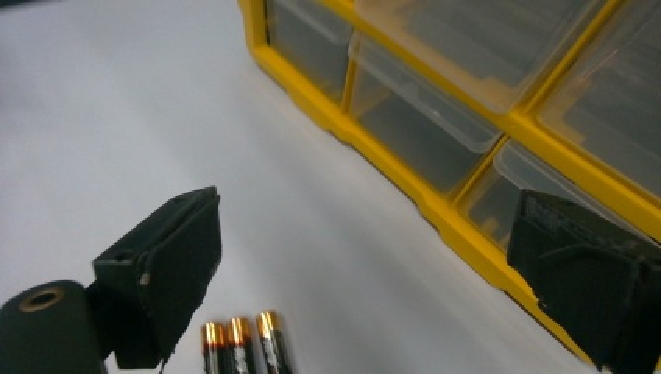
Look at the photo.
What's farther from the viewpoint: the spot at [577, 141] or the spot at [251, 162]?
spot at [251, 162]
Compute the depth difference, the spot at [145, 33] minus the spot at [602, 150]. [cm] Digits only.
21.9
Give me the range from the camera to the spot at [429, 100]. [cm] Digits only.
20.8
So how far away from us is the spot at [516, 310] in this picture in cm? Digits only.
24.5
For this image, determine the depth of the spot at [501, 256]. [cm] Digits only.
23.8
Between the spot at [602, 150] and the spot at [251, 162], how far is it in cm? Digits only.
23.7
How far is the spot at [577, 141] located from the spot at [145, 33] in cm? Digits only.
41.6
